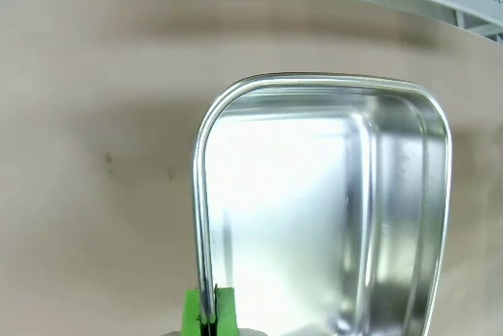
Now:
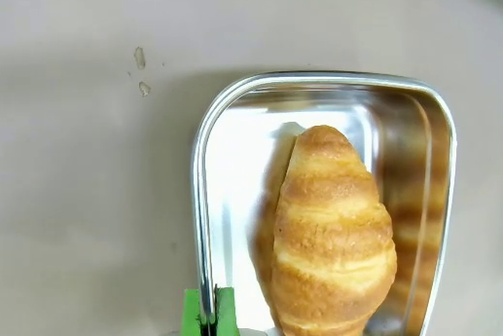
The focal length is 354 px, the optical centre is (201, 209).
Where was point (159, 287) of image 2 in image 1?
[125, 277]
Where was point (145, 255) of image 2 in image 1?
[116, 259]
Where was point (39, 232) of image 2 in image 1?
[61, 247]
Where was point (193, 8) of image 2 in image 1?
[132, 128]
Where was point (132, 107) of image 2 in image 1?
[105, 183]
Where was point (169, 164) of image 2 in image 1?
[126, 210]
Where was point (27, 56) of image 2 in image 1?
[52, 159]
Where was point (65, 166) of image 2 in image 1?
[74, 213]
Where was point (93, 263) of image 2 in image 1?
[89, 263]
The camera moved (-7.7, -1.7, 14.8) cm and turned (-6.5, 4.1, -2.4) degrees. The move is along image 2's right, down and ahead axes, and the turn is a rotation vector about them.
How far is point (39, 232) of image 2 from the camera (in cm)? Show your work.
In image 1: (61, 247)
Lens distortion: too large to triangulate
Depth ~ 15.6 cm
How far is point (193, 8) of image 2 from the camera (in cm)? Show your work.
In image 1: (132, 128)
Lens distortion: too large to triangulate
Depth ~ 14.8 cm
